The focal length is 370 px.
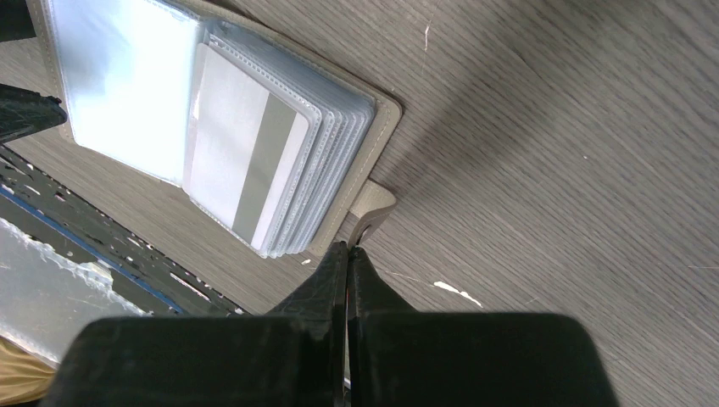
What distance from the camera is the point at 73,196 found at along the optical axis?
10.61 inches

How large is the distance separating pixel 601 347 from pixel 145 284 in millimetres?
333

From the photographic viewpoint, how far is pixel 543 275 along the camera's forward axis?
0.170 metres

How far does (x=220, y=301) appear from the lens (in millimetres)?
290

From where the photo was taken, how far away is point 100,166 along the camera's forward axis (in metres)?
0.236

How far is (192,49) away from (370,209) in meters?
0.101

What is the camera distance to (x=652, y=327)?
0.167 m

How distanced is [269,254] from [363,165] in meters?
0.070

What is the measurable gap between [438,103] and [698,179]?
92 mm

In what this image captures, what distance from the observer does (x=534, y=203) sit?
150mm

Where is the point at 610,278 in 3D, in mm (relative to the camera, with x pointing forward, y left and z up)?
(159, -112, -31)

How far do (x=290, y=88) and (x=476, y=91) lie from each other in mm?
66

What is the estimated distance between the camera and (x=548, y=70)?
0.120 m

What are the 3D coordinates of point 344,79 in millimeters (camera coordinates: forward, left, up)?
(145, 4, 51)

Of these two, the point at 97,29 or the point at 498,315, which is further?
the point at 97,29

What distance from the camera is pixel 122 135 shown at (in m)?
0.177

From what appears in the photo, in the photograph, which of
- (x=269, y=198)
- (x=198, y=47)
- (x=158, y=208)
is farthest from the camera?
(x=158, y=208)

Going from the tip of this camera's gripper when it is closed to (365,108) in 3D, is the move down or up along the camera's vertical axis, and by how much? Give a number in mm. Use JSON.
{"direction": "up", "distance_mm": 56}

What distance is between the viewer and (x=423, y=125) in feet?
0.478

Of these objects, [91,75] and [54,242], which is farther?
[54,242]

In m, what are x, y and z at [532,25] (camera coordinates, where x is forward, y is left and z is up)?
(0.113, -0.055, 0.057)

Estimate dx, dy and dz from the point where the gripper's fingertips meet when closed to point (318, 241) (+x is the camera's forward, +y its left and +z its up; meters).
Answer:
(0.054, 0.017, 0.000)

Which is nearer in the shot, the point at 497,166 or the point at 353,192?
the point at 497,166

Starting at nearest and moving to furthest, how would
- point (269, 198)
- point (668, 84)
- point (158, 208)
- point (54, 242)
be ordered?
point (668, 84)
point (269, 198)
point (158, 208)
point (54, 242)

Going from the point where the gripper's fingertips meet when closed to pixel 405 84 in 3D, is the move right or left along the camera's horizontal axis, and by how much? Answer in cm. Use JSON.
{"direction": "right", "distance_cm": 2.2}

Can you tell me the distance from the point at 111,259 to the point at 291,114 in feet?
0.882

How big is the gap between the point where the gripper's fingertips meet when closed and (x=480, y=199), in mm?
61
